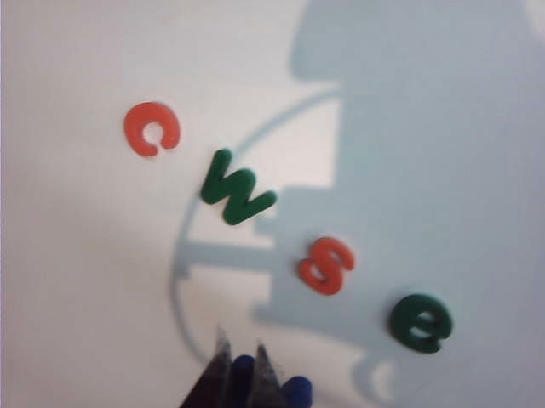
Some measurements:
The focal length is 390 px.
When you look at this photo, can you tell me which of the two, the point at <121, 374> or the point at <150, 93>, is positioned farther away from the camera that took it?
point at <121, 374>
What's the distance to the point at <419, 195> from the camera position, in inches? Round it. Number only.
6
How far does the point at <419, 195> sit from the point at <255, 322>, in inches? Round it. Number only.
4
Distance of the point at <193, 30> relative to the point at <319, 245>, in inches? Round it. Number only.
4
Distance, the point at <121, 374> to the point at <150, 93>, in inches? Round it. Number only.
6
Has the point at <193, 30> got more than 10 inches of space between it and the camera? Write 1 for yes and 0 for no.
0
